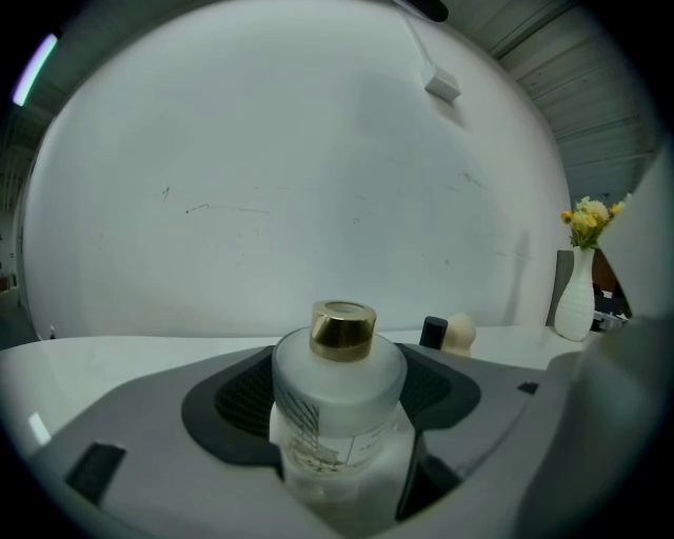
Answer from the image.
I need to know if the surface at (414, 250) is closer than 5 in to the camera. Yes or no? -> No
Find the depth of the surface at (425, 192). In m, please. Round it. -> 0.24 m
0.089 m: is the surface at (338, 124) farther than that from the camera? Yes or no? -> Yes
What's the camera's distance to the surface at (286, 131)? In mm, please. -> 192 mm
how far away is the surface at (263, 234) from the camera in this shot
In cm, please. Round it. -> 21 cm
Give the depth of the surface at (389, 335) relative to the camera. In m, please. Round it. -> 0.24 m
